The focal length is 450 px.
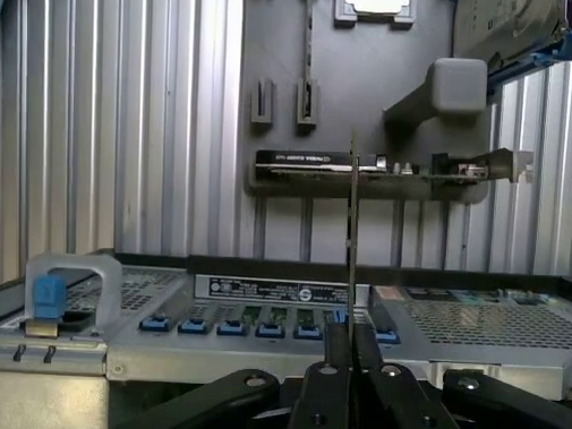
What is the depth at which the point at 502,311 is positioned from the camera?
305 millimetres

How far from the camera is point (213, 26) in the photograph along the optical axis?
0.37 m

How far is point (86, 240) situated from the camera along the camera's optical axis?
38.4 centimetres

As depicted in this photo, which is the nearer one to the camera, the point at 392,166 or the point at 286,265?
the point at 392,166

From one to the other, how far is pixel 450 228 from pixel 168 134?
0.831 feet

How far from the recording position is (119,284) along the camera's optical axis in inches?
10.01

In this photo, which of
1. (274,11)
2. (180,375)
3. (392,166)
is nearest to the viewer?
(180,375)

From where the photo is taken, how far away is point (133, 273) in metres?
0.36

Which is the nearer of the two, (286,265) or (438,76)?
(438,76)

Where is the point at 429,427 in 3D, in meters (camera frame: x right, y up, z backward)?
(0.027, -0.040, -0.082)

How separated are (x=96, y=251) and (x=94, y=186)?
0.191 ft

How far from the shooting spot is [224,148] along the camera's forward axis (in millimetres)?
378

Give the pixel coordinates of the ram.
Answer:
[355,214]

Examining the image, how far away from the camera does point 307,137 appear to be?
0.37 m

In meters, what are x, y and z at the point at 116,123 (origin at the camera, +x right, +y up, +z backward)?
(-0.141, 0.076, -0.378)

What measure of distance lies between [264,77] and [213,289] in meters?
0.18

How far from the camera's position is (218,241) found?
0.38m

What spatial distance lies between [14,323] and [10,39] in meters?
0.26
